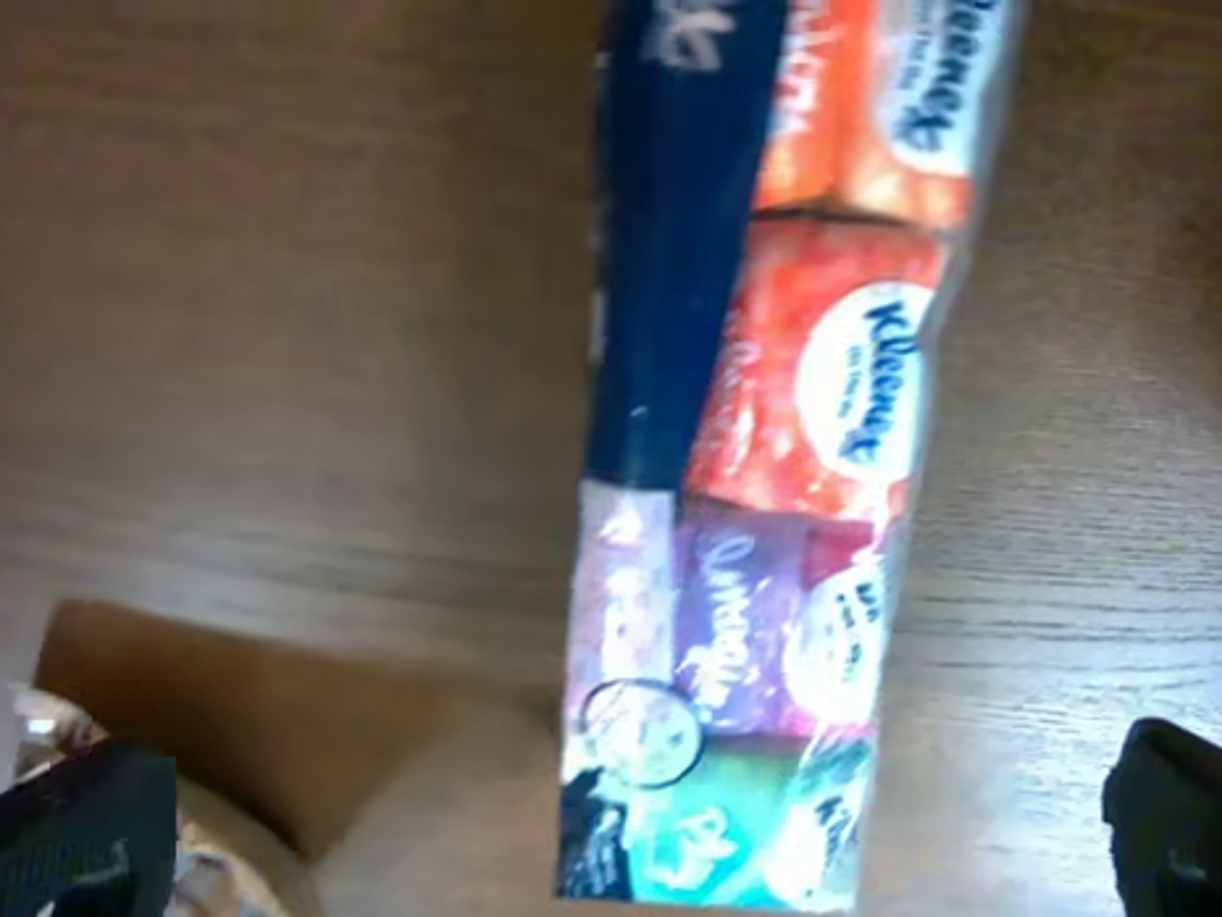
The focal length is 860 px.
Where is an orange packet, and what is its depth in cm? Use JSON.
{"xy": [910, 153], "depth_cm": 14.0}
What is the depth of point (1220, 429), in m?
0.219
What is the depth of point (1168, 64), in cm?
18.9
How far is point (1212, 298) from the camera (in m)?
0.207
